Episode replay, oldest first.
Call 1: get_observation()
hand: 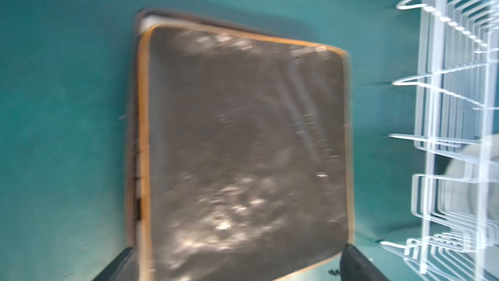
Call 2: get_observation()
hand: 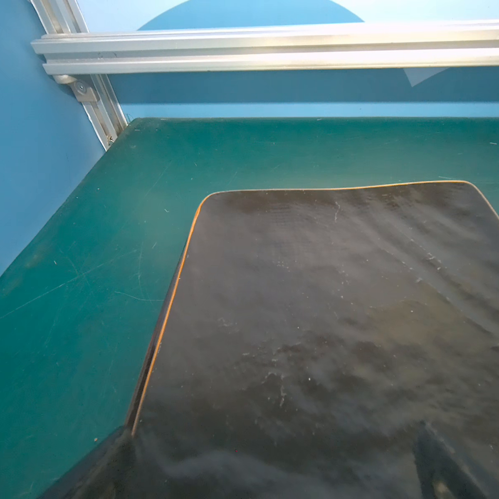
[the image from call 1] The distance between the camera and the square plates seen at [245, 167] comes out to 0.20 m.
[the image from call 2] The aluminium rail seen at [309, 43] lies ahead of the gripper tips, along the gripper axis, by 0.29 m.
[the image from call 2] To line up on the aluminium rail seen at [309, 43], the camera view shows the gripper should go up.
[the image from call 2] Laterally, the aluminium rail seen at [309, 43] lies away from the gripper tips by 0.04 m to the right.
